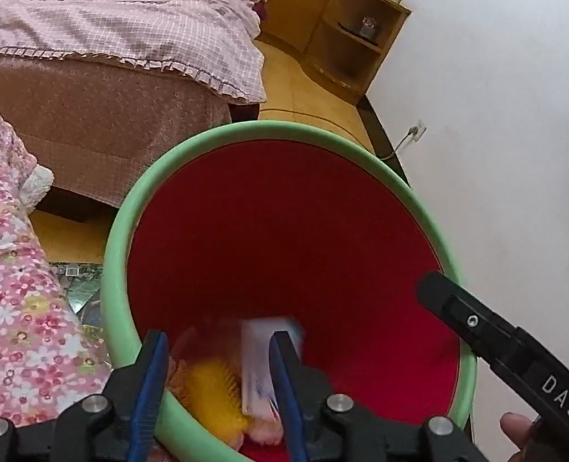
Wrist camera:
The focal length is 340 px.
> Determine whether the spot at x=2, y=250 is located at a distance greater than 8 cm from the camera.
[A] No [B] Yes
B
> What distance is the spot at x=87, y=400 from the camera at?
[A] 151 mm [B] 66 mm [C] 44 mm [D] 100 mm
B
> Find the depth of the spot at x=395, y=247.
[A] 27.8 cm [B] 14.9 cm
A
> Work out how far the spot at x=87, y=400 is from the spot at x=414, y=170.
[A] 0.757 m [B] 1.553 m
B
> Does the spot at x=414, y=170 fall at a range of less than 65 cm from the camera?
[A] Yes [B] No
B
